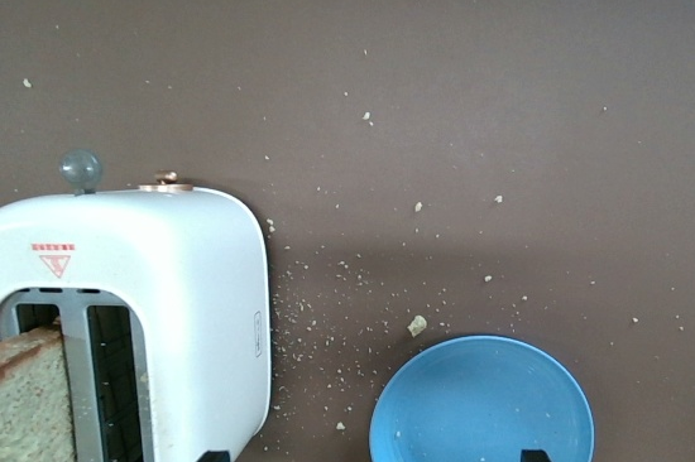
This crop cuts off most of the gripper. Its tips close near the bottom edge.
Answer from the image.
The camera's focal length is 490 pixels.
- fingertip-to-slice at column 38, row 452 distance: 22.5 cm
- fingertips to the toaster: 18.3 cm
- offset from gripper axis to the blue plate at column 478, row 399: 7.3 cm to the right, 7.4 cm down
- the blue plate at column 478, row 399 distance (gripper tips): 29.1 cm
